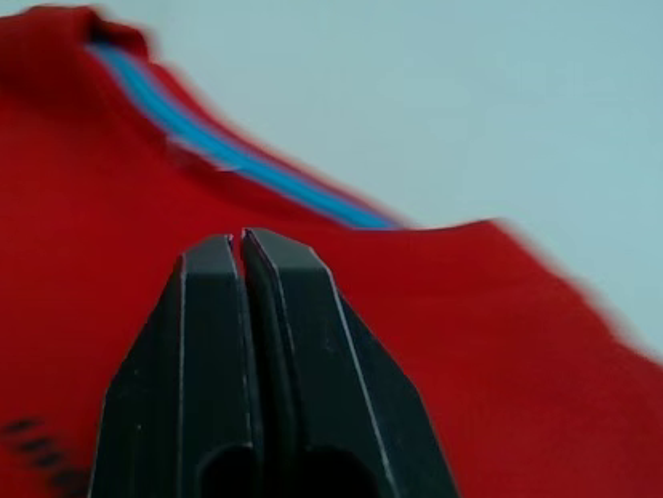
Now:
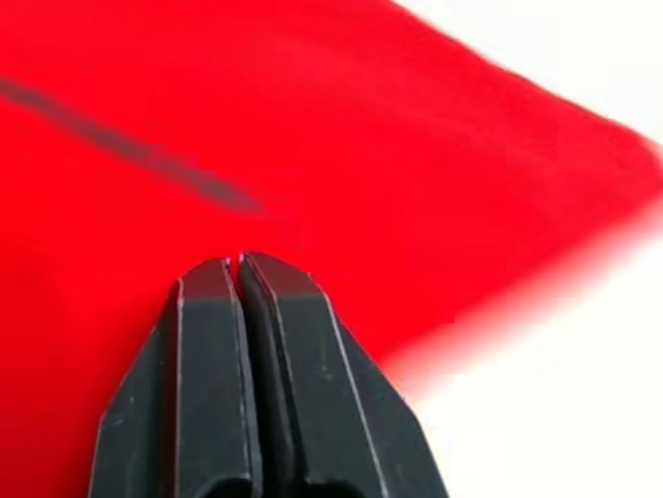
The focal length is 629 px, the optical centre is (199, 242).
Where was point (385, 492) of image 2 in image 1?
on the gripper
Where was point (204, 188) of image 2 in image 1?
out of view
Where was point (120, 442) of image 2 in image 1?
on the gripper
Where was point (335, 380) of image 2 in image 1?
on the gripper
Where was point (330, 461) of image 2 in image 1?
on the gripper
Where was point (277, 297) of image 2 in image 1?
on the gripper
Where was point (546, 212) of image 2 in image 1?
out of view
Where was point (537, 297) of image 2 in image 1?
out of view
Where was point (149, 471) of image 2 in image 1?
on the gripper
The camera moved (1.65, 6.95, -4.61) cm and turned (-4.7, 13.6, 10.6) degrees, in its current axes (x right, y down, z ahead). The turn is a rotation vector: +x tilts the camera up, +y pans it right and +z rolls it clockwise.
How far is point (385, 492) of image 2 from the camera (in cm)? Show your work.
In image 1: it moves with the camera, so can't triangulate
Estimated depth ≈ 5.4 cm
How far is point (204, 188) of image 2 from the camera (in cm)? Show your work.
In image 1: out of view, so can't triangulate
Estimated depth ≈ 11.7 cm
